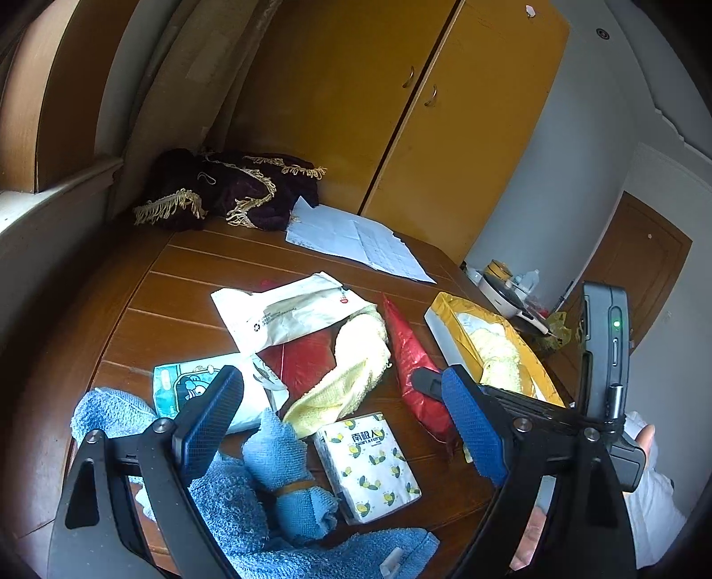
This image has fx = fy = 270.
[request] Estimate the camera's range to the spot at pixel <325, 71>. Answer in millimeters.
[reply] 478 mm.
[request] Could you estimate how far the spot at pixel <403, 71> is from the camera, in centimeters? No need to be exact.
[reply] 50 cm.
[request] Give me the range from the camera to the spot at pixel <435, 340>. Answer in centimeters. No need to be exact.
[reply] 35 cm.
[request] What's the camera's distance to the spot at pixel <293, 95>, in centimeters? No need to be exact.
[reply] 50 cm.
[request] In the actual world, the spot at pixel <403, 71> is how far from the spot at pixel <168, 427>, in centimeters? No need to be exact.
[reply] 75 cm.
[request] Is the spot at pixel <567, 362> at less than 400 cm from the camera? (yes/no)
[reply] Yes.
